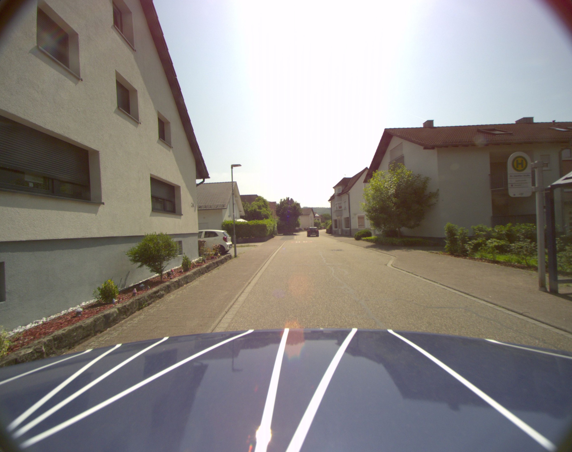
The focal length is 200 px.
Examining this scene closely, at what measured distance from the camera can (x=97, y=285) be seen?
4553 mm

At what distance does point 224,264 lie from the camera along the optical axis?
28.9 ft

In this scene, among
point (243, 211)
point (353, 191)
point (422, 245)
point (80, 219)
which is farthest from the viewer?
point (243, 211)

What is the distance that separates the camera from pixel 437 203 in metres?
13.3

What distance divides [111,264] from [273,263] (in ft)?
19.6

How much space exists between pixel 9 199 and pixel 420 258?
1215cm

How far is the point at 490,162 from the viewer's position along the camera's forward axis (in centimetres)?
1473

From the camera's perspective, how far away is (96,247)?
4592 millimetres

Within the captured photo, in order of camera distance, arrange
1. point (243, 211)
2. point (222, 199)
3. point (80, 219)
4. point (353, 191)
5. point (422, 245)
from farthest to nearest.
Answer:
point (243, 211) > point (353, 191) > point (222, 199) > point (422, 245) > point (80, 219)

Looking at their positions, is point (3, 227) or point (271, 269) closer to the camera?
point (3, 227)

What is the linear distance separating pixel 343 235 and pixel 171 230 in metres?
26.4

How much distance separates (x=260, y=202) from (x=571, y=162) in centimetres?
3615

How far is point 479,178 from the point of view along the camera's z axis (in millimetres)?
13172

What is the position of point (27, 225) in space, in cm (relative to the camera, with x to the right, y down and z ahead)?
(-430, -5, 333)

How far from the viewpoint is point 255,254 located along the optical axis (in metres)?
12.7

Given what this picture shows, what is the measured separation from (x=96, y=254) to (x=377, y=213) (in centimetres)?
1520

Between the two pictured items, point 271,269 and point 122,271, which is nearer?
point 122,271

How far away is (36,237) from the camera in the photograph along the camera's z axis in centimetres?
344

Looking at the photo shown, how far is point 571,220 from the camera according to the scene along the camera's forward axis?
1349cm

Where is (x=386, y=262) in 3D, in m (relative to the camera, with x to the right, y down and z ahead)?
(4.44, 1.51, 8.93)

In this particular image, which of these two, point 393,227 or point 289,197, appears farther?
point 289,197

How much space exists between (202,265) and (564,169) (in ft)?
76.2

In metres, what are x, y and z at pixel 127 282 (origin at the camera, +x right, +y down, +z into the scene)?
(-4.32, 1.46, 5.43)
